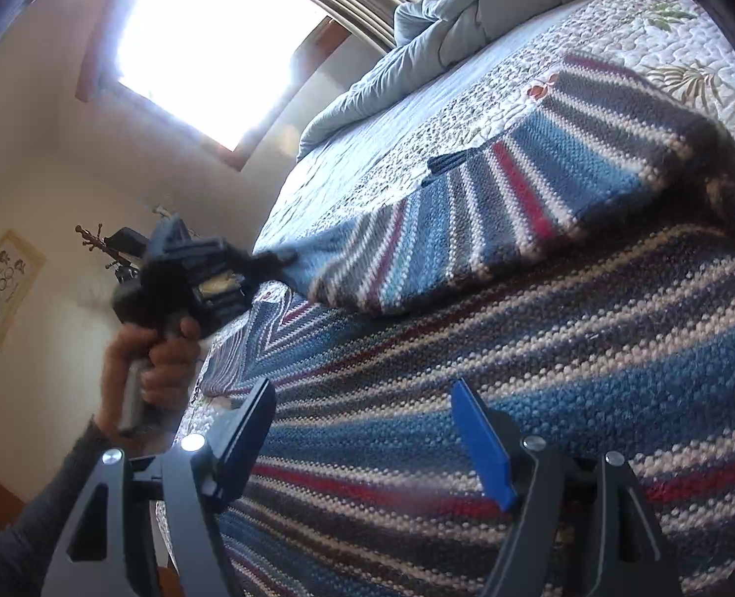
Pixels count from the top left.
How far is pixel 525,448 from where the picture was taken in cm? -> 6.9 cm
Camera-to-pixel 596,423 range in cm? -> 7.5 cm
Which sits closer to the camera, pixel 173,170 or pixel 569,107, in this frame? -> Pixel 569,107
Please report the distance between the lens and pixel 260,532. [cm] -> 19.1 cm
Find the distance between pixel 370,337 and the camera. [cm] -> 22.4 cm
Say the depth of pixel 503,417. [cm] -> 8.6 cm
